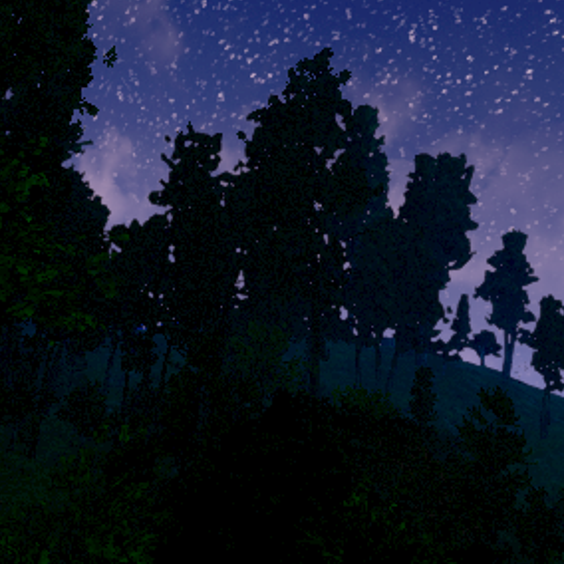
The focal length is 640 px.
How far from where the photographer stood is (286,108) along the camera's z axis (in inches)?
2955

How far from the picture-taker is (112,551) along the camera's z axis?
767 centimetres

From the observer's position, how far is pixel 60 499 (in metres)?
38.6

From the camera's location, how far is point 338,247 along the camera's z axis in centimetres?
7855
